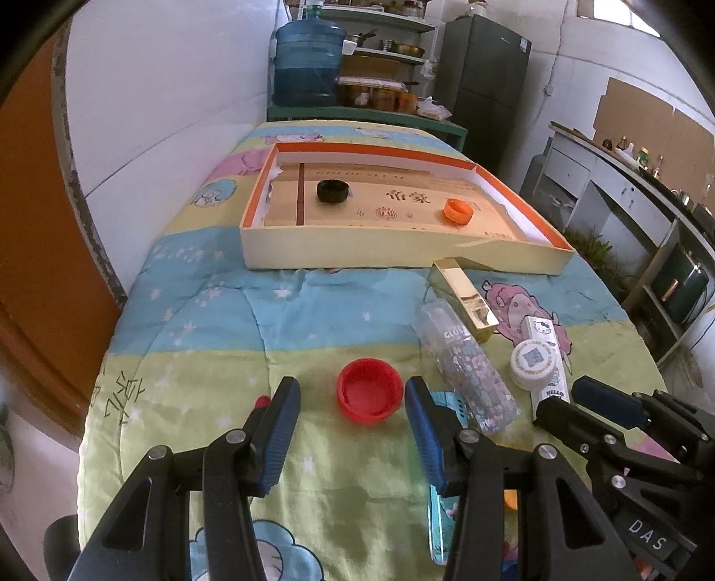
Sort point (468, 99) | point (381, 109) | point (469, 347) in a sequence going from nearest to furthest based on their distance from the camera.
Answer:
point (469, 347), point (381, 109), point (468, 99)

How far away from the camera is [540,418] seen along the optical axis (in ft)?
0.381

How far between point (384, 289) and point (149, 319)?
0.155m

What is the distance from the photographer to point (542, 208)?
125.0cm

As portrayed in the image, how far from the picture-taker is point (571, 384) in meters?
0.141

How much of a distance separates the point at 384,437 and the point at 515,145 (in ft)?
8.340

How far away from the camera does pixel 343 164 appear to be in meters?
0.331

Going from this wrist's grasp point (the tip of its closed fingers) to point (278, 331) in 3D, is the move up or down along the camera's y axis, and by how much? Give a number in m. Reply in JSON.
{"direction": "up", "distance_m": 0.024}

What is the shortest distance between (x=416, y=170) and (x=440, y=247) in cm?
23.3

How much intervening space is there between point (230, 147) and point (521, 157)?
2321mm

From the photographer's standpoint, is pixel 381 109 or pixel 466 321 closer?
pixel 466 321

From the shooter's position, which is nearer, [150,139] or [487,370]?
[487,370]

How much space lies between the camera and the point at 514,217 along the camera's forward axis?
11.36 inches

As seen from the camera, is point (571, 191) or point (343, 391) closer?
point (343, 391)

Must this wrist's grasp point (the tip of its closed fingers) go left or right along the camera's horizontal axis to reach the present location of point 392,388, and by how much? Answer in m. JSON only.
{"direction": "right", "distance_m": 0.018}

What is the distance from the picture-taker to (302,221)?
0.218 meters

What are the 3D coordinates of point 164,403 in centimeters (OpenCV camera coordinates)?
(-9.3, 4.5, 10.6)

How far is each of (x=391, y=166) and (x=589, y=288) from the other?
303 millimetres

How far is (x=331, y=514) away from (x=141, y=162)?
27.7 centimetres

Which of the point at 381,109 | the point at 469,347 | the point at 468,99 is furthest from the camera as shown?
the point at 468,99

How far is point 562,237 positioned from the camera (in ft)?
0.719

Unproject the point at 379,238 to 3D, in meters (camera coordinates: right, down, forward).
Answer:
(0.016, -0.047, 0.172)

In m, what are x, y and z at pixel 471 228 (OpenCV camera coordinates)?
(0.119, -0.085, 0.252)

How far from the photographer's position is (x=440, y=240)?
178mm

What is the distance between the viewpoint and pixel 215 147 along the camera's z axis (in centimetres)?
32.4

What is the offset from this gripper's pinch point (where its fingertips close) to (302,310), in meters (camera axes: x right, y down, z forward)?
(-0.029, -0.036, 0.027)

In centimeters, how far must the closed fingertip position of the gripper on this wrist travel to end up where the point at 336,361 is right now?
1.5
